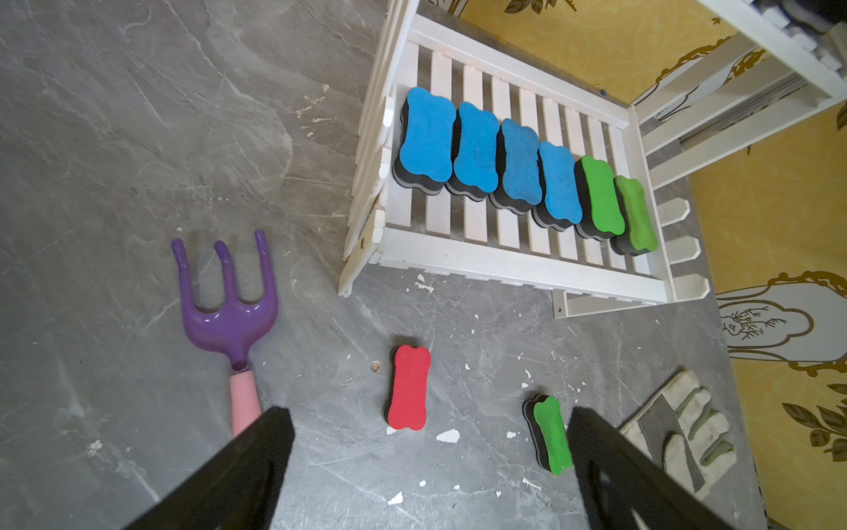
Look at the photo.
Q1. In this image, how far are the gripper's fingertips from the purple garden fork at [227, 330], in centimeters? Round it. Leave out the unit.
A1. 23

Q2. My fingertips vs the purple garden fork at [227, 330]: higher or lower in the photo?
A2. lower

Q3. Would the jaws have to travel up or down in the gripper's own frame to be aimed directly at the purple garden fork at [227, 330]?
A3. down

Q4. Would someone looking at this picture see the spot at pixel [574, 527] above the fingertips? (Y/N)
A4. N

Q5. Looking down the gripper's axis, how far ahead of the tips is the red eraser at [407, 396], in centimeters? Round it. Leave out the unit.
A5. 13

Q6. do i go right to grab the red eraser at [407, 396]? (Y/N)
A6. N

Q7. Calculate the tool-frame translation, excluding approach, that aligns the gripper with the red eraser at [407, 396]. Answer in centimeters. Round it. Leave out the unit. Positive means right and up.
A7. -2, -15

